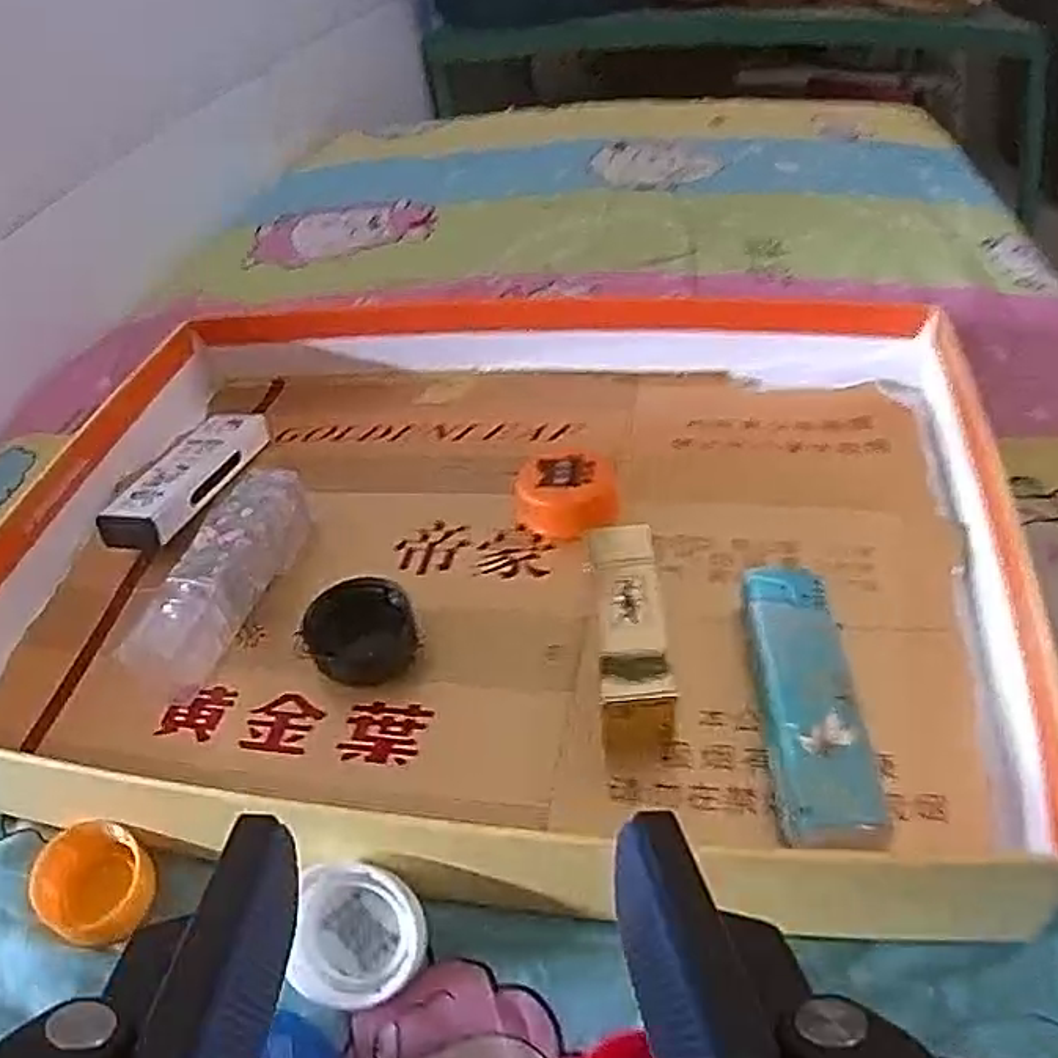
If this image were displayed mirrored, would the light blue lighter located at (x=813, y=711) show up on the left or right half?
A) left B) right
A
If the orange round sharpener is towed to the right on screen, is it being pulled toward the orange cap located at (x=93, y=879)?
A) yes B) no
B
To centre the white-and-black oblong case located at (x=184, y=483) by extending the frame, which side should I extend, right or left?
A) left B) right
A
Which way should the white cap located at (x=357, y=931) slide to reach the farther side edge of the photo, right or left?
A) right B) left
A
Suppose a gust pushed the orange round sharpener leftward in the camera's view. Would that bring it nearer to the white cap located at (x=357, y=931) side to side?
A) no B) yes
B
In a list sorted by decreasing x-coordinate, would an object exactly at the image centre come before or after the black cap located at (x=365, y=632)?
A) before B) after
A
